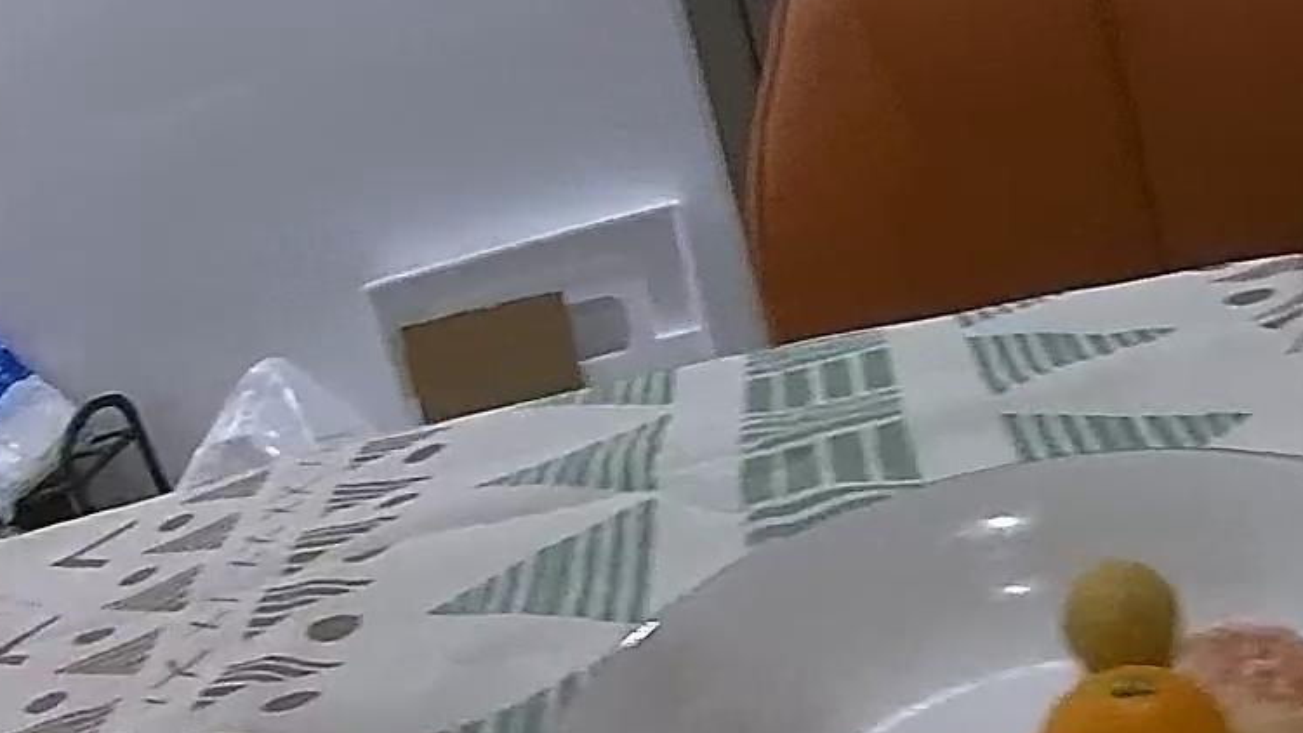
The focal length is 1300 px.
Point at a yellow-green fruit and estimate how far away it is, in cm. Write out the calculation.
Pixel: (1123, 610)
Opposite edges: (1063, 621), (1176, 607)
Apparent span = sqrt((1176 - 1063)^2 + (621 - 607)^2) = 114 px
True span: about 2.6 cm
Distance from the camera = focal length * true span / apparent span = 1300 * 2.6 / 114 = 29.6 cm
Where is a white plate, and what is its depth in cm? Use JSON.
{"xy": [890, 643], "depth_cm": 29.9}
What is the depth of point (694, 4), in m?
1.611
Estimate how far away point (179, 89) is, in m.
1.661
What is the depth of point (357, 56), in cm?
164.5
